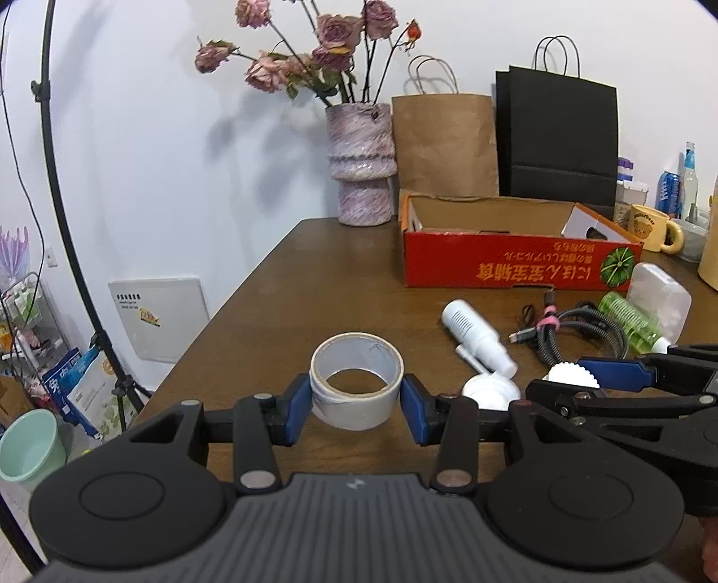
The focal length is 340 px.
camera to the point at x=183, y=376 distance pls
(A) 0.277 meters
(B) 0.192 meters
(C) 0.132 meters

A

Need the closer of the point at x=415, y=66 and the point at x=254, y=464 to the camera.
(A) the point at x=415, y=66
(B) the point at x=254, y=464

B

camera to the point at x=299, y=123 distance pls
(A) 0.394 meters
(B) 0.664 meters

B

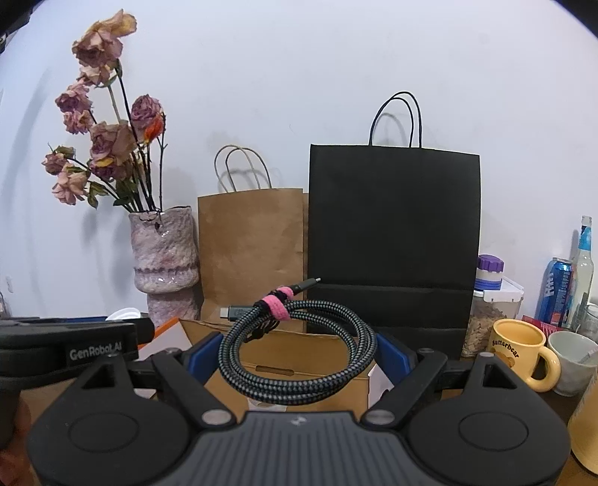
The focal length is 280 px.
camera to the point at x=478, y=344 distance pls
(A) 0.193 meters
(B) 0.759 meters
(C) 0.098 meters
(D) 0.383 meters

D

Need the closer of the point at x=244, y=182 and the point at x=384, y=473 to the camera.
(A) the point at x=244, y=182
(B) the point at x=384, y=473

B

camera to the point at x=343, y=255 distance pls
(A) 0.835 meters
(B) 0.388 meters

B

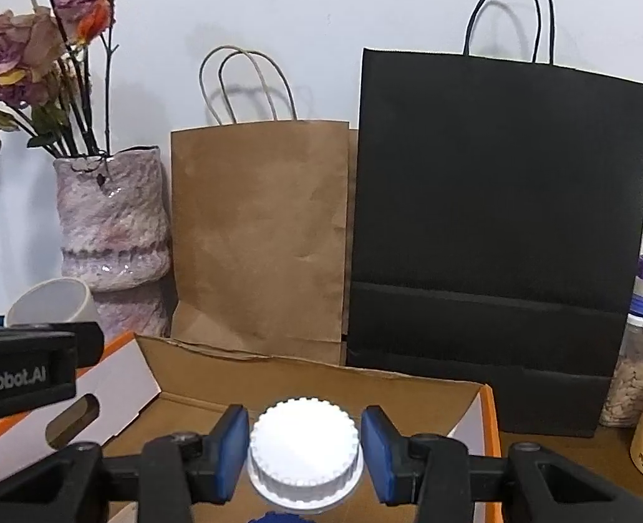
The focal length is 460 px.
camera to the point at x=333, y=440 distance pls
(A) 0.190 meters
(B) 0.093 meters
(C) 0.133 meters

C

Need the closer of the point at x=500, y=366 and the point at x=111, y=477 to the camera.
(A) the point at x=500, y=366
(B) the point at x=111, y=477

B

camera to the point at x=471, y=52 distance pls
(A) 0.660 meters
(B) 1.023 meters
(C) 0.426 meters
(D) 0.275 meters

C

